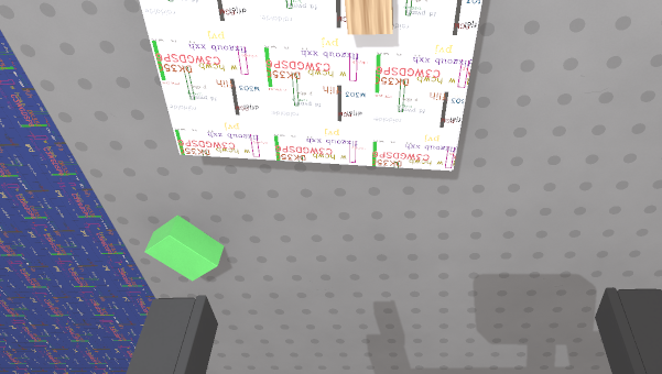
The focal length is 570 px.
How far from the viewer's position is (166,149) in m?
0.36

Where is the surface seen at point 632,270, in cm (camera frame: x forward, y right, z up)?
(38.7, 21.3, -5.9)

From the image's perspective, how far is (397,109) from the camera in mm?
290

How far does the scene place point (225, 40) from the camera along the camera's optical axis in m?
0.27

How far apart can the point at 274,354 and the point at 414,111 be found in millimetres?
304

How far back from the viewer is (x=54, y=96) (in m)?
0.34

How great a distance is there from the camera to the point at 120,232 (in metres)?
0.42

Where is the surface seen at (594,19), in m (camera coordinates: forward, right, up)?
(0.266, 0.127, 0.082)

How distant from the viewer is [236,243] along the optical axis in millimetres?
411

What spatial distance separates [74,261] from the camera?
5.816 feet

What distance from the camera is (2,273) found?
6.074 feet

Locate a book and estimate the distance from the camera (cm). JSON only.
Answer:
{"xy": [291, 45], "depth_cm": 27.2}
